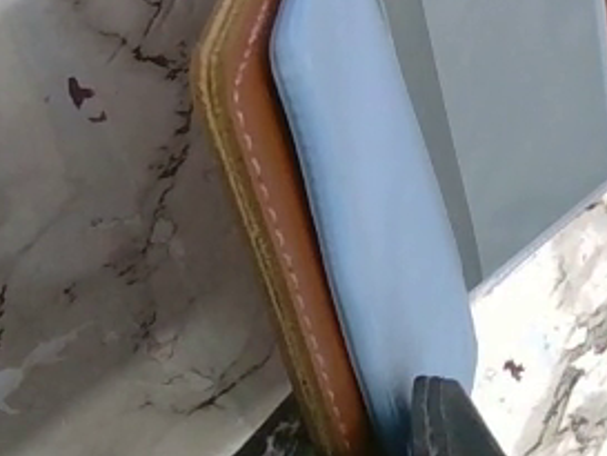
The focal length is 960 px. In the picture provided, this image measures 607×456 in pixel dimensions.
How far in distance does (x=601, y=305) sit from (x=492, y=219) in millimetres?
78

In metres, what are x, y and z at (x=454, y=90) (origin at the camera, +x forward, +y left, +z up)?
(0.178, -0.029, 0.025)

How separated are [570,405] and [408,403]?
14.3 centimetres

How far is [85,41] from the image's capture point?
147 millimetres

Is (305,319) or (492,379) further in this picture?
(492,379)

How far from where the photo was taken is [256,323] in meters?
0.182

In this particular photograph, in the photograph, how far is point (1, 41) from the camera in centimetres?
14.0

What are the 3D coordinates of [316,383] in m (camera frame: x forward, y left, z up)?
(0.113, -0.002, -0.018)

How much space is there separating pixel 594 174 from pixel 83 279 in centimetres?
11.8

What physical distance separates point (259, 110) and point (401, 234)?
4.6 cm

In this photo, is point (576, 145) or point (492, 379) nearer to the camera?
point (576, 145)

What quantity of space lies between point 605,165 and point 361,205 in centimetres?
11.3

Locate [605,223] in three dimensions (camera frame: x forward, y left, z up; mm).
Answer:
(248, -80, 1)

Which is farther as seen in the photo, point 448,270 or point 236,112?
point 448,270

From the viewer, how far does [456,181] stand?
0.615 feet

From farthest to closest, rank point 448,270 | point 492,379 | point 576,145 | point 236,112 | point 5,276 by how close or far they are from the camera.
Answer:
point 492,379, point 576,145, point 448,270, point 5,276, point 236,112

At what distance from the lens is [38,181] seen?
148mm

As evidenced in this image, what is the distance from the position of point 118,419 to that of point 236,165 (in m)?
0.079

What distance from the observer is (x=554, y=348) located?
0.814 feet

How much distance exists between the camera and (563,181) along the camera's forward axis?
208mm

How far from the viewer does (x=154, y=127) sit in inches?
6.21

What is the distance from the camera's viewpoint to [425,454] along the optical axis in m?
0.111

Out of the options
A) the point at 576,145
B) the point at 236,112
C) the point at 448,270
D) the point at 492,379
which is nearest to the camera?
the point at 236,112
